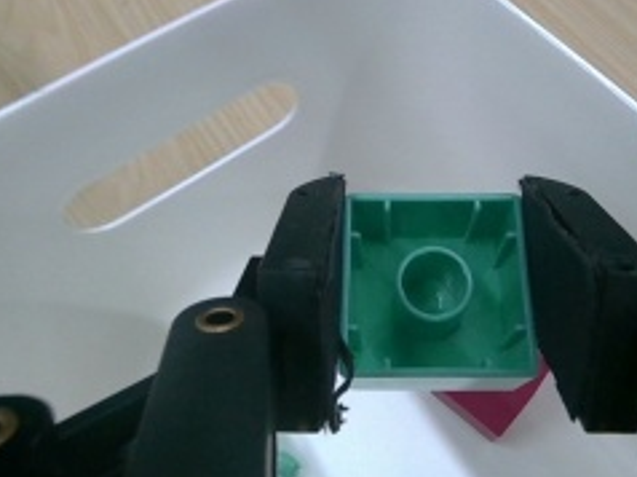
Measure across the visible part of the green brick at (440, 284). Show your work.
Real size ≈ 3.3 cm
Opposite edges: (440, 196), (440, 389)
Size in pixels = 389 - 196 = 193 px
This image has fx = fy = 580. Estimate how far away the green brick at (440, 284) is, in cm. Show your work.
Distance from the camera = focal length · real size / size in pixels = 580 · 3.3 / 193 = 9.9 cm
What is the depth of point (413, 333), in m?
0.10
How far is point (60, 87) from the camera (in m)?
0.14
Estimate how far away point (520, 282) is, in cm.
9.5
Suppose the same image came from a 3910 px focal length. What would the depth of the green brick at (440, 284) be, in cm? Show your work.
Distance from the camera = focal length · real size / size in pixels = 3910 · 3.3 / 193 = 66.9 cm
